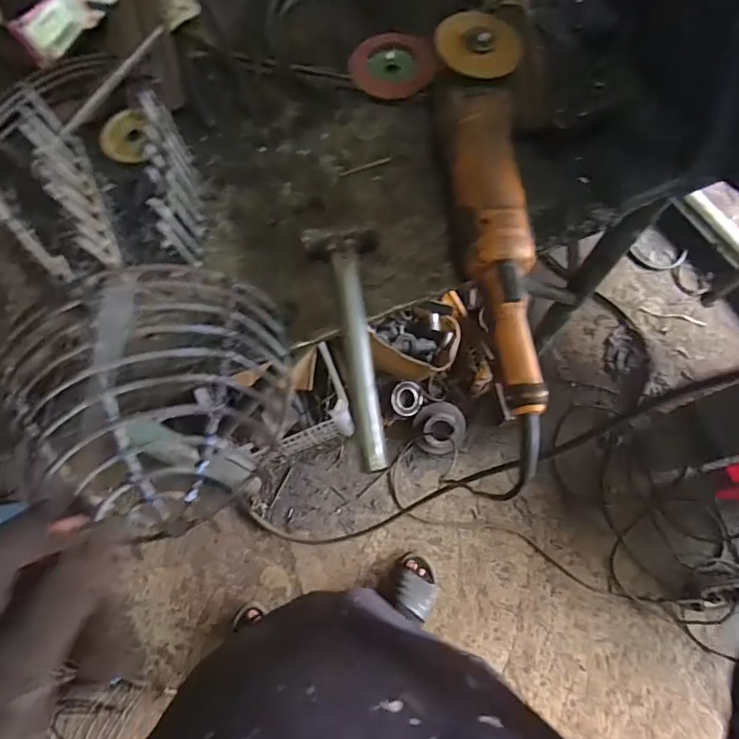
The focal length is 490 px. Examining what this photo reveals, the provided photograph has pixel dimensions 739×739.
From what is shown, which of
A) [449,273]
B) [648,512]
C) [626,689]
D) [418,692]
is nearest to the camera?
[418,692]

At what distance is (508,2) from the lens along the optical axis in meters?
0.534

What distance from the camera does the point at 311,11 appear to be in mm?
577

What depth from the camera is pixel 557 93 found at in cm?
49.1

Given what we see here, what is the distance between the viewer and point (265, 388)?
3.718 ft

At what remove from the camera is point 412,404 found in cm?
127.2

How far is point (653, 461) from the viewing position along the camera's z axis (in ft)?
4.203

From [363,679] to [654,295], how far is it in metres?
1.441

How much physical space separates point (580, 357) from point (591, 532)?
1.518 feet

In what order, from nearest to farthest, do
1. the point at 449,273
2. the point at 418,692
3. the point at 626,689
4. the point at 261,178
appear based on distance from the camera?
the point at 418,692, the point at 449,273, the point at 261,178, the point at 626,689

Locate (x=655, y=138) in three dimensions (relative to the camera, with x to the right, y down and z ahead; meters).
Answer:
(0.260, -0.210, 0.445)

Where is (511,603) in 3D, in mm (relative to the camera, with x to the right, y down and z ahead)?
(344, 567, 1188)

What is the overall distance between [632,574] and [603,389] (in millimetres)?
465

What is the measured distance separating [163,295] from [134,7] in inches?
15.16

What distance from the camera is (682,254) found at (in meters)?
1.423

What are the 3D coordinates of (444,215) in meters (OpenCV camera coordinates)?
(0.076, -0.155, 0.495)

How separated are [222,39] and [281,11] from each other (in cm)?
7.7

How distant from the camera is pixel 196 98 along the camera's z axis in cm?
55.9

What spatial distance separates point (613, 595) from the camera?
1179mm

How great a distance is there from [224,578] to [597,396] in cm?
108.8

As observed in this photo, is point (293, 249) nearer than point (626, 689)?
Yes

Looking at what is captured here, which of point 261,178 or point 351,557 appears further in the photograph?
point 351,557

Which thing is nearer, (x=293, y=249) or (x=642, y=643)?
(x=293, y=249)
